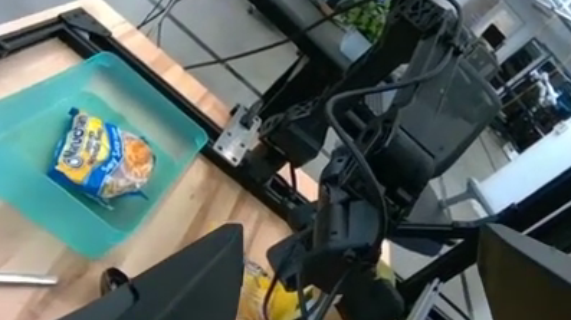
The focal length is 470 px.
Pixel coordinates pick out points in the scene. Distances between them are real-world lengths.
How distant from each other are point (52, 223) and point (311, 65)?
31.26 inches

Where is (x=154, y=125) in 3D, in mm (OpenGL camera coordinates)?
(-194, 52, -717)

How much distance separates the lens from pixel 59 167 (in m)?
0.533

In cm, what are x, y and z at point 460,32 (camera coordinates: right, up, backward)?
(20.5, 14.9, -52.7)

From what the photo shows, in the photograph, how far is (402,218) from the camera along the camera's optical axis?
1.468 ft

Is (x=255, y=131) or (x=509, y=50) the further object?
(x=509, y=50)

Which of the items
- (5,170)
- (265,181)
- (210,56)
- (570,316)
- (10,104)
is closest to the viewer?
(570,316)

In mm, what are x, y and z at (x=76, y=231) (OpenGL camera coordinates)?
(-211, -73, -492)

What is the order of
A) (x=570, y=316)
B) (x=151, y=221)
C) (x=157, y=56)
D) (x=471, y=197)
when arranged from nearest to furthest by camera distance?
(x=570, y=316)
(x=151, y=221)
(x=157, y=56)
(x=471, y=197)

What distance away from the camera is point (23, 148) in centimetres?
54.8

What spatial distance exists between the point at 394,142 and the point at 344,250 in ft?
0.360

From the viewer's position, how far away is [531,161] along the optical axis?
13.821 feet

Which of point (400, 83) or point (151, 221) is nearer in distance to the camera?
point (400, 83)

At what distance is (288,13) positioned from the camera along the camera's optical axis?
1.123 meters

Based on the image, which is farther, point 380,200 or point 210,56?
point 210,56

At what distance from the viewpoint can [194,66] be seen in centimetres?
266.3

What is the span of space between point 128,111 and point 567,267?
0.695 m

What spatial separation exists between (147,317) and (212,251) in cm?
2.6

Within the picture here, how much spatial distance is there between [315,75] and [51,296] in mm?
841

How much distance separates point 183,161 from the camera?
2.232 feet

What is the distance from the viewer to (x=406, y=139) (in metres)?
0.431

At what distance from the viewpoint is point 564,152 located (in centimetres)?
406.5

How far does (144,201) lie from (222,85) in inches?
87.08
